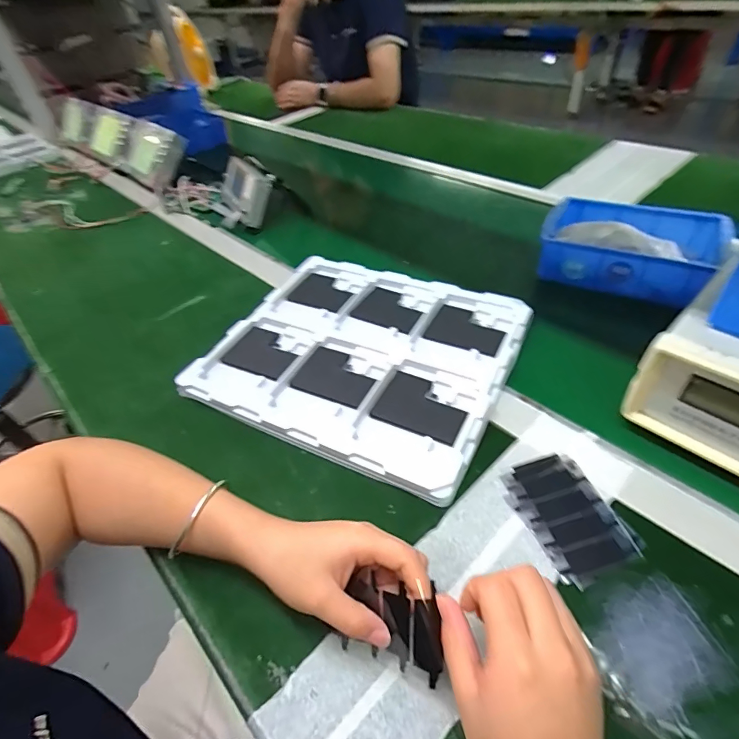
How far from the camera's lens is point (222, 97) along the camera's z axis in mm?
1674

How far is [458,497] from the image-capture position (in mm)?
368

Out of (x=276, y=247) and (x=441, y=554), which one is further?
(x=276, y=247)

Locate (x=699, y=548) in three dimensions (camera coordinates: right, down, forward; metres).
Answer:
(0.248, 0.135, 0.323)

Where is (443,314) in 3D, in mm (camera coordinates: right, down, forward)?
(91, -67, 526)

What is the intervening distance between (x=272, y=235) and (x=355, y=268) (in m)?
0.250

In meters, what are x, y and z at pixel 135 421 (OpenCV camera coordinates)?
(-0.250, 0.055, 0.457)

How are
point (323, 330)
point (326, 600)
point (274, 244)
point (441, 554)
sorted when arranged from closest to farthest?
point (326, 600) → point (441, 554) → point (323, 330) → point (274, 244)

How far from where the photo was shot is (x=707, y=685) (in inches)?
10.36

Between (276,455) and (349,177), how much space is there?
0.975m

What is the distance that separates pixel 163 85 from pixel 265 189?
3.355ft

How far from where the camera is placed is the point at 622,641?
0.929 ft

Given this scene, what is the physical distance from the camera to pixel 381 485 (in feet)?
1.233

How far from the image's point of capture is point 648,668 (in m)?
0.272

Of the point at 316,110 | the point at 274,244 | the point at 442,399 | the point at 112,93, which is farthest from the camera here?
the point at 316,110

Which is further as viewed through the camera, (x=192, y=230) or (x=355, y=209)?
(x=355, y=209)

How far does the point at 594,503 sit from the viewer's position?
0.350 metres

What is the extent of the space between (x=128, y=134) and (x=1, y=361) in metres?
0.628

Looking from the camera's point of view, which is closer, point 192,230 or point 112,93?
point 192,230

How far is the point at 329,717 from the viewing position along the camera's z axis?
10.54 inches

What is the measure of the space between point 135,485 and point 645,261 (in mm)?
571

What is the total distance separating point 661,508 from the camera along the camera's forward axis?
1.136 feet

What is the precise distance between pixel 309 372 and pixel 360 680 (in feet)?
0.949
